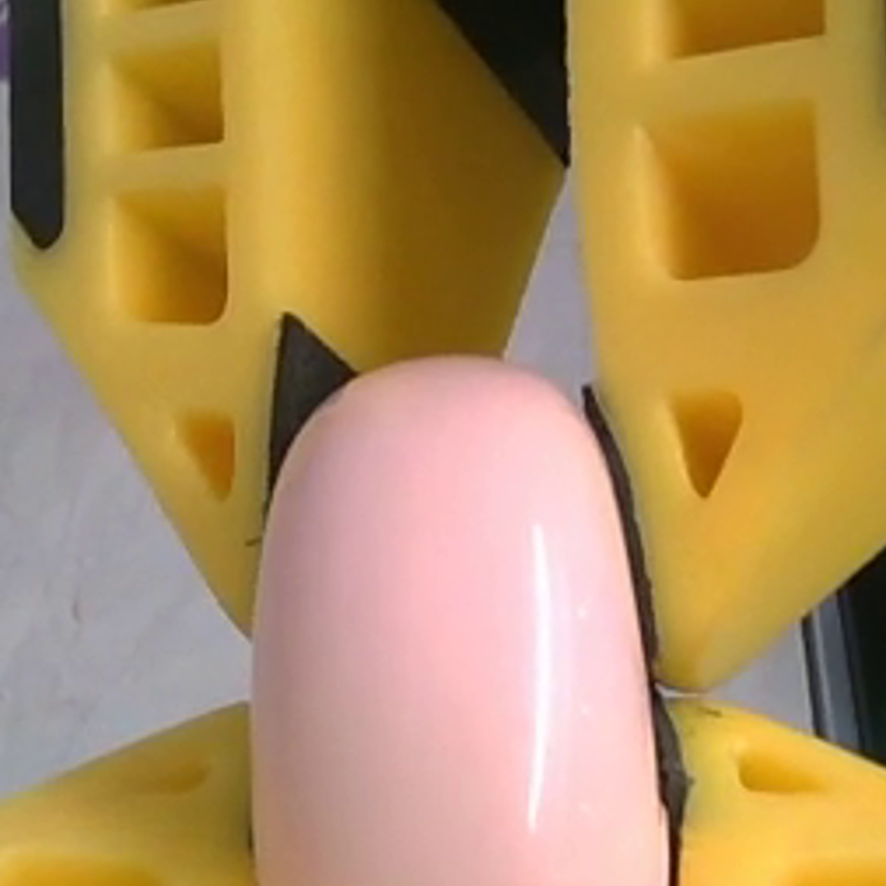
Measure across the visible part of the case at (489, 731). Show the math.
Physical size: about 1.9 cm
Edges: (253, 731), (656, 731)
Size in the image = 656 - 253 = 403 px
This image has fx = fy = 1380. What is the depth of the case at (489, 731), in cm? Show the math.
Depth = focal length * physical size / size in the image = 1380 * 1.9 / 403 = 6.5 cm
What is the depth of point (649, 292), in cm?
8.2
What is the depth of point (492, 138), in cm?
12.9
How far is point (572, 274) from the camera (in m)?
0.611
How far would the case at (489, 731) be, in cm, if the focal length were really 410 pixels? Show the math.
Depth = focal length * physical size / size in the image = 410 * 1.9 / 403 = 1.9 cm
